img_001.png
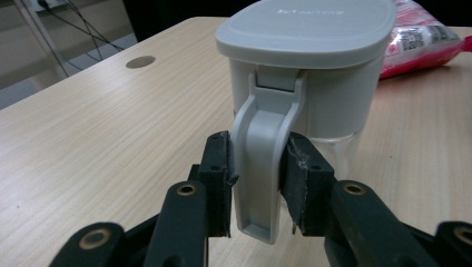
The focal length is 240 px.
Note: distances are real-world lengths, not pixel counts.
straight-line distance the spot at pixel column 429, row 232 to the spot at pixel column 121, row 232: 165 millimeters
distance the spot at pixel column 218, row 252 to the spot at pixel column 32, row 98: 361 millimeters
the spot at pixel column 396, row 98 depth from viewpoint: 247 millimeters
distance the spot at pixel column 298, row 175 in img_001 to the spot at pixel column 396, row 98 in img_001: 229 millimeters
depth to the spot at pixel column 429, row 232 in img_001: 138 millimeters
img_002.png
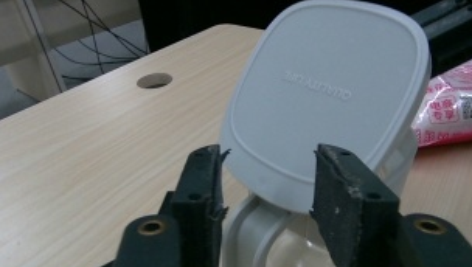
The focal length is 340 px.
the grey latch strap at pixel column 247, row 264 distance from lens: 145 millimeters
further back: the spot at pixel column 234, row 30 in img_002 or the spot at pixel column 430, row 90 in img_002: the spot at pixel column 234, row 30 in img_002
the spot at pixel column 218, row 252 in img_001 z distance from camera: 146 millimeters
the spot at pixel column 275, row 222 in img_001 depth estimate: 95 millimeters
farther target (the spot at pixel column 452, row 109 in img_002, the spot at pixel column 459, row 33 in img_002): the spot at pixel column 452, row 109 in img_002
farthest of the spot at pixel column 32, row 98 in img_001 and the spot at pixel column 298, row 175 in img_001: the spot at pixel column 32, row 98 in img_001
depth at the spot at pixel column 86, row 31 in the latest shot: 1603 millimeters
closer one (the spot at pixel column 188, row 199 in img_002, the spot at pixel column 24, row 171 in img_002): the spot at pixel column 188, row 199 in img_002
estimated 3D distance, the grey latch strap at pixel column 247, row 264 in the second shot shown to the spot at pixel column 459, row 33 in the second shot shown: 135 millimeters
